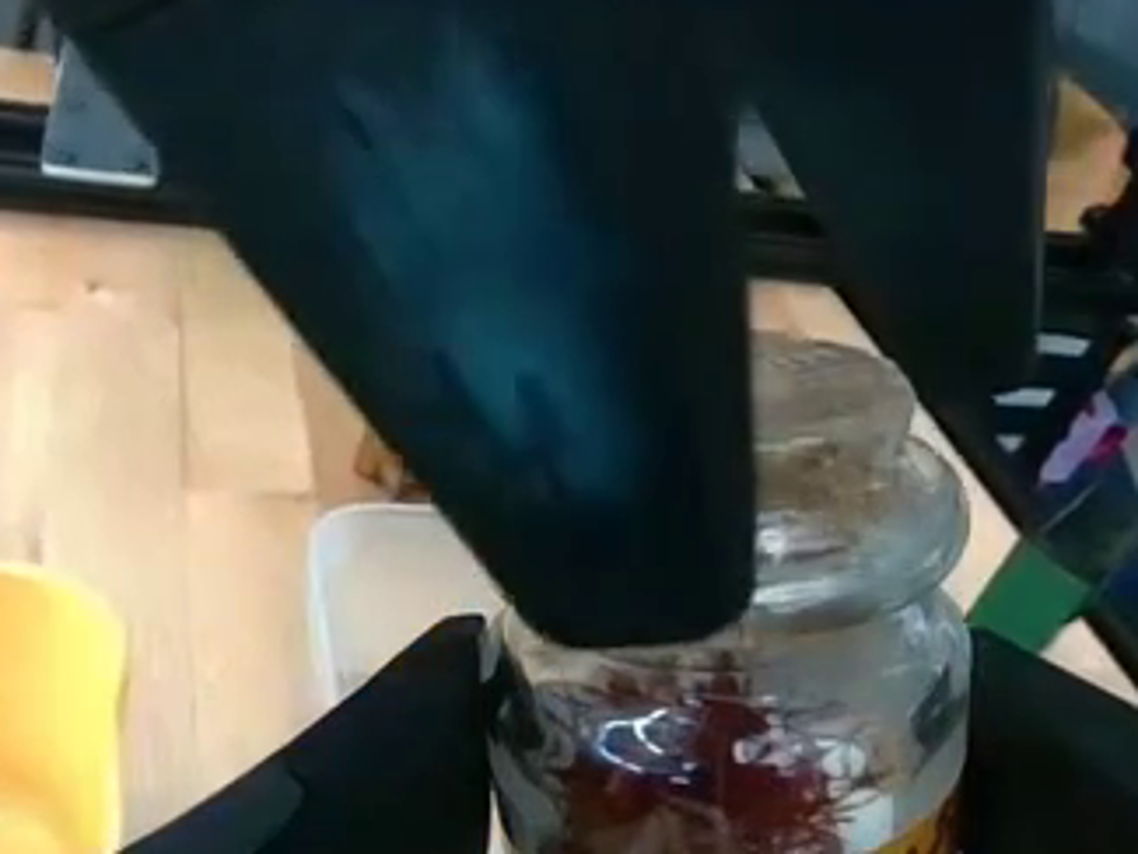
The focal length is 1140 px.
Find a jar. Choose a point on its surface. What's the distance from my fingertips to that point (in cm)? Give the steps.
Where the fingertips would meet: pixel (686, 680), depth ~ 11.0 cm
Jar: pixel (730, 764), depth ~ 7.8 cm
Forward = object depth - fingertip depth = 7.8 - 11.0 = -3.2 cm
Right of the fingertips ~ 0.0 cm
Down from the fingertips ~ 0.0 cm
Total distance = sqrt(forward**2 + right**2 + down**2) = sqrt((-3.2)**2 + 0.0**2 + 0.0**2) = 3.2 cm
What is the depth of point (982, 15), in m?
0.111
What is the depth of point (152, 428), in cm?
44.0
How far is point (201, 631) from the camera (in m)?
0.373
